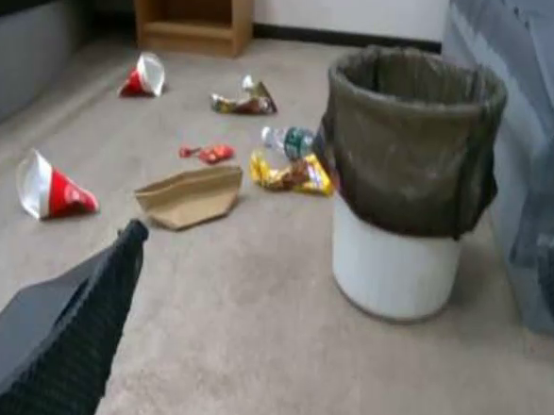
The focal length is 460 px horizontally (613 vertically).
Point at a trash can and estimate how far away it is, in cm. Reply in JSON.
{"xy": [405, 143], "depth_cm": 57.2}
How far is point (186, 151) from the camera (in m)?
1.056
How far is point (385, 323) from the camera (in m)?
0.679
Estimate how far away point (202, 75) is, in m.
1.518
